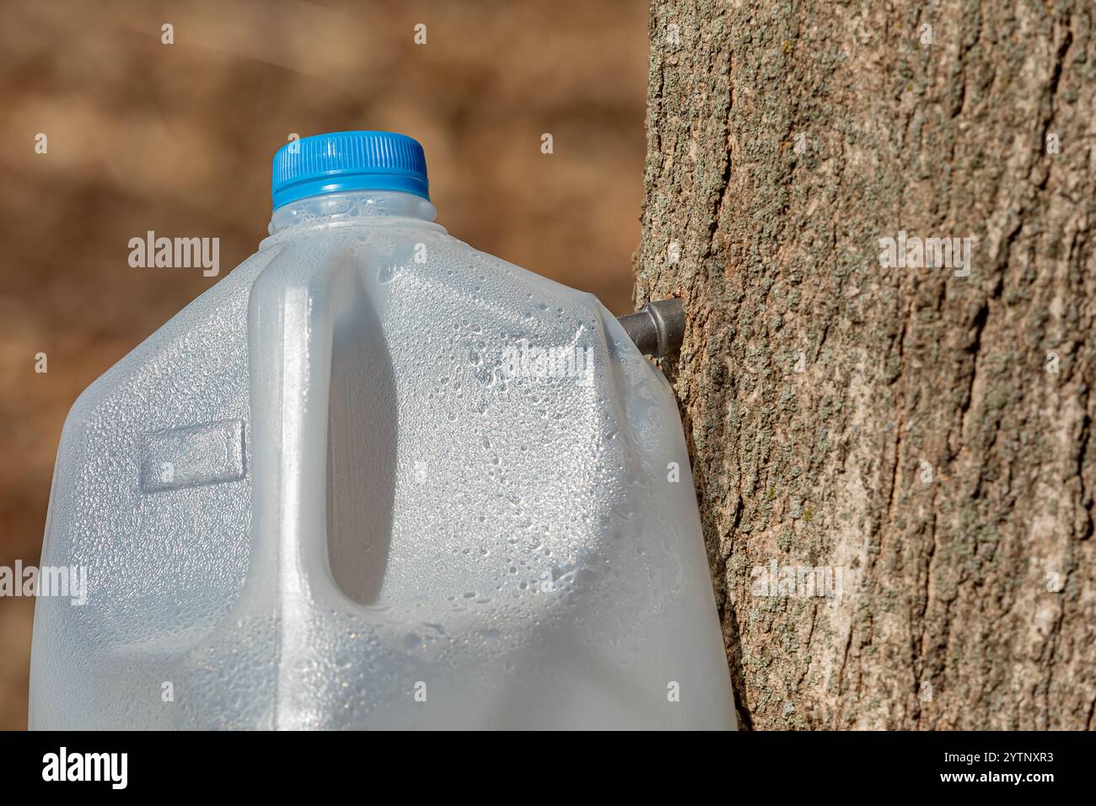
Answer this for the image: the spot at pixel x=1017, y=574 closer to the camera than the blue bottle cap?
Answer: yes
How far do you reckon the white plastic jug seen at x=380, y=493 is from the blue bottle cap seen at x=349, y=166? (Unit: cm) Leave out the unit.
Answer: 9.1
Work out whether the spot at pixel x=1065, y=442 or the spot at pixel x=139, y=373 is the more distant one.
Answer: spot at pixel x=139, y=373
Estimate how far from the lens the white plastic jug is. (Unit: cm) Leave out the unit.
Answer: 37.2
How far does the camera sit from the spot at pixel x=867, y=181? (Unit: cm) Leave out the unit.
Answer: 36.3
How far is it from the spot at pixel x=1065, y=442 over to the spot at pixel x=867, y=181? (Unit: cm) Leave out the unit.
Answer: 7.9
